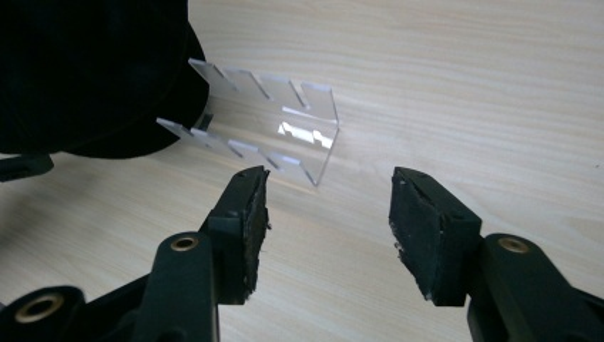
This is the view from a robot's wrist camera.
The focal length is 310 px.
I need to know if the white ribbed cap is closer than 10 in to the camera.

No white ribbed cap visible

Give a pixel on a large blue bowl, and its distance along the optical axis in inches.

No large blue bowl visible

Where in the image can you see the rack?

<267, 121>

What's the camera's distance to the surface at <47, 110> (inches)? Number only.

7.7

